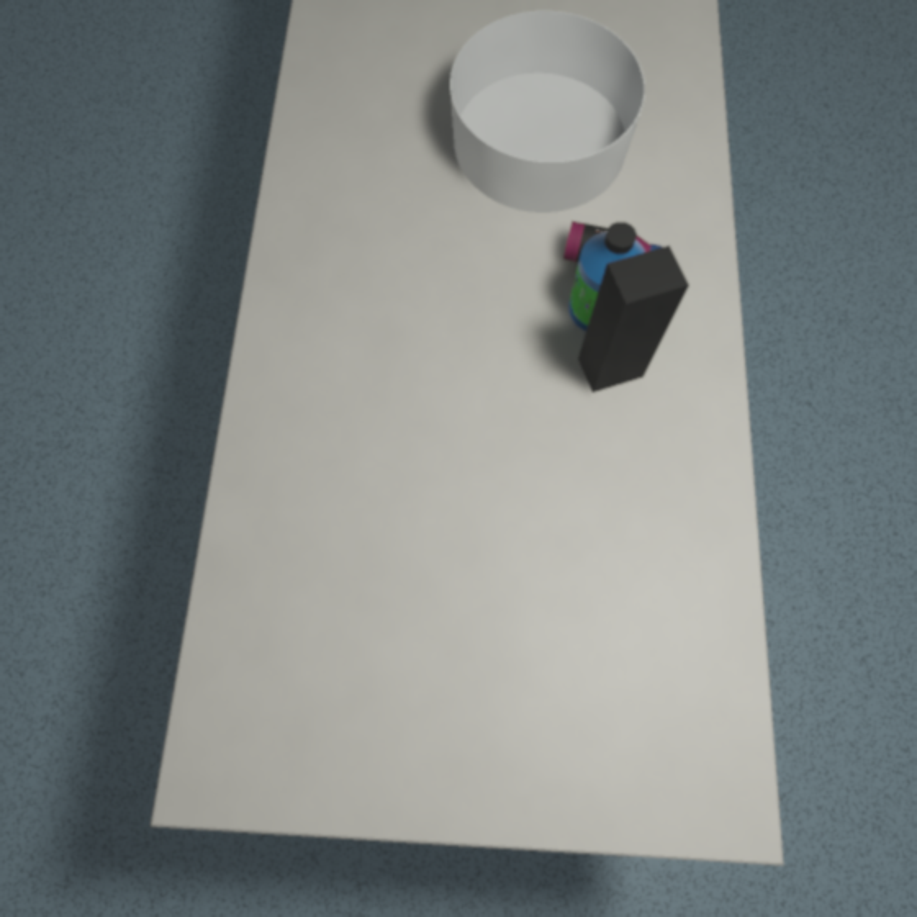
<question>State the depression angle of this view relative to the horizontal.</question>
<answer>70°</answer>
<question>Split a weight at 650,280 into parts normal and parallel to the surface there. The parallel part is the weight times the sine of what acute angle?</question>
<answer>0°</answer>
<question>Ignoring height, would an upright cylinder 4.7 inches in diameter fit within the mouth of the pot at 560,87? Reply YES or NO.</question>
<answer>YES</answer>
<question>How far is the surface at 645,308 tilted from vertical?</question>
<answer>0°</answer>
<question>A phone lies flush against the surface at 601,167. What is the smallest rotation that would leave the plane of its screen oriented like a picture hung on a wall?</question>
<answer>3°</answer>
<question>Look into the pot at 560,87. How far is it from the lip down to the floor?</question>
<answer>3.5 inches</answer>
